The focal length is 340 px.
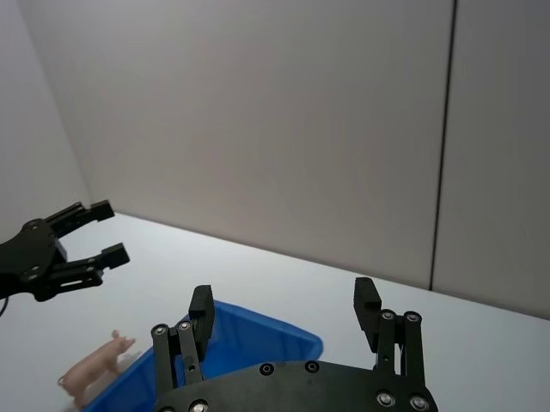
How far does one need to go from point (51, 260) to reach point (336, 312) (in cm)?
37.9

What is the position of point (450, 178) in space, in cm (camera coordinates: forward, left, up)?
(44.7, -23.5, 3.8)

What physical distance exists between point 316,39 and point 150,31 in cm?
33.9

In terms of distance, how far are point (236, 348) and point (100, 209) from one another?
0.26 metres

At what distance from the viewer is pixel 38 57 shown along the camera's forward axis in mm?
849

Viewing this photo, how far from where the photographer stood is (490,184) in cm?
42.4

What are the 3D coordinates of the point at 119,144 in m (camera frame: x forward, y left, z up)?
(0.840, 0.383, 0.155)

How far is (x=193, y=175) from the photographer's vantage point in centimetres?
73.2

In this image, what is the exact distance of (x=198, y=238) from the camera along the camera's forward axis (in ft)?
2.51

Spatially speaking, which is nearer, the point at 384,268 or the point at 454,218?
the point at 454,218

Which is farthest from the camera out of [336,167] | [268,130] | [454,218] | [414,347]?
[268,130]

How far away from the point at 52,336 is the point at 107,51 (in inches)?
22.35

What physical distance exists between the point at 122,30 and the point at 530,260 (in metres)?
0.79

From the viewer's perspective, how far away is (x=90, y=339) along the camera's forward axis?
0.52 m

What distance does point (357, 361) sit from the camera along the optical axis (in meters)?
0.43

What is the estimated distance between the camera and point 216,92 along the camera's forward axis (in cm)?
60.3

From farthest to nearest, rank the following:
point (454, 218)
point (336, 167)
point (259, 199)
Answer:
point (259, 199) → point (336, 167) → point (454, 218)

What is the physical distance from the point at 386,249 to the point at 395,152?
0.16 meters

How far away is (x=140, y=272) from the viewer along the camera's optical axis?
0.67 metres

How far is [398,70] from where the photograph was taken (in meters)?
0.43

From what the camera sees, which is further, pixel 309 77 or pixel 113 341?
pixel 309 77

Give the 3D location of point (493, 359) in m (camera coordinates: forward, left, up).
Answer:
(0.404, -0.265, -0.184)

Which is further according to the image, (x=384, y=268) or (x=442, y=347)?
(x=384, y=268)
